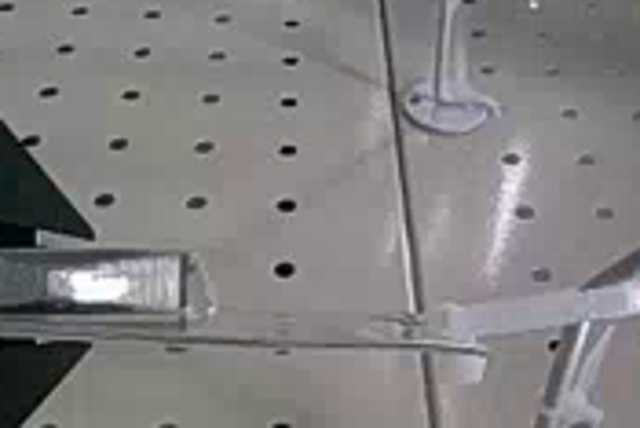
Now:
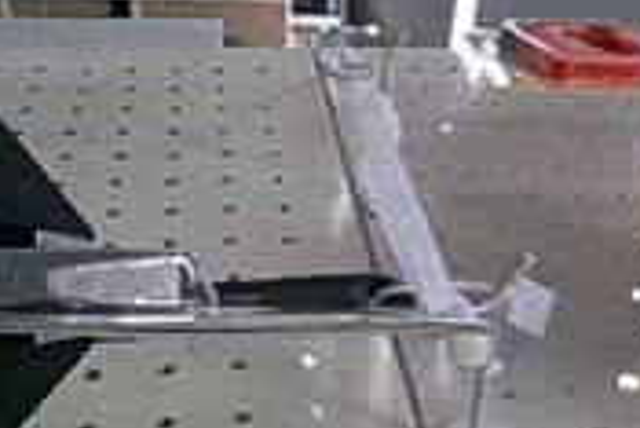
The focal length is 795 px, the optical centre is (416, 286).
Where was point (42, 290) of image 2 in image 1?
on the gripper
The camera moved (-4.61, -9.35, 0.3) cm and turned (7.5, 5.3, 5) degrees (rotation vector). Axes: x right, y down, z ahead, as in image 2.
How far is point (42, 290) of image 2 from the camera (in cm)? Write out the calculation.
In image 1: it moves with the camera, so can't triangulate
Depth by eye ≈ 11.6 cm
